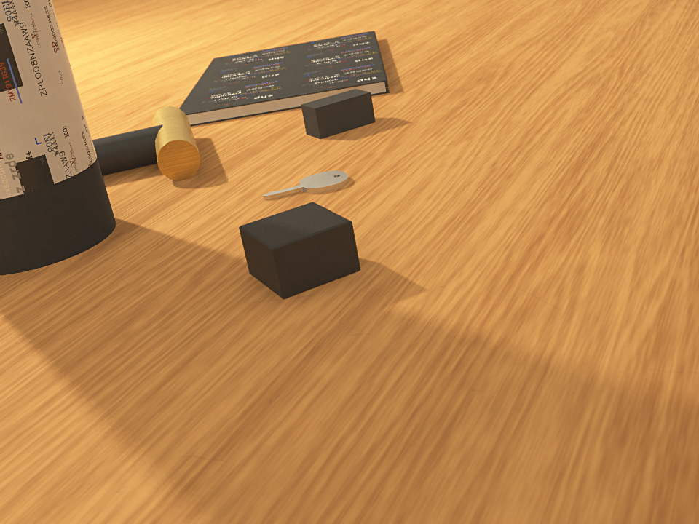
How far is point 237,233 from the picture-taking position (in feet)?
1.503

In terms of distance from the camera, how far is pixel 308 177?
1.694 ft

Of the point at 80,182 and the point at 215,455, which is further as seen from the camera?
the point at 80,182

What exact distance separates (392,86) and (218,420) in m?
0.465

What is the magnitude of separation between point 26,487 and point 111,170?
35.1 centimetres

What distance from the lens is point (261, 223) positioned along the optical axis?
39.4cm

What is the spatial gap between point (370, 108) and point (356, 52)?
22.2 centimetres

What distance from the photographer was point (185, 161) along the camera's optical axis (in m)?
0.561

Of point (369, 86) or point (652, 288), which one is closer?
point (652, 288)

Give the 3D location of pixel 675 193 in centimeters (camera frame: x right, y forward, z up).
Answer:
(15.0, 41.0, 3.1)

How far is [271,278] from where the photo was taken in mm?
379

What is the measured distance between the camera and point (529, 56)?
72.9cm

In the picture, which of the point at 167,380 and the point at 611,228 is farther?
the point at 611,228

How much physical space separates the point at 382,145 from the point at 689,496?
36.9cm

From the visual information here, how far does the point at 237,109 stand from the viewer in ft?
2.289

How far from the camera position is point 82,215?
46.9 centimetres

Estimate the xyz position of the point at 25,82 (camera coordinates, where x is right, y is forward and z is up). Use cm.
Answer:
(-15.8, 43.4, 8.8)
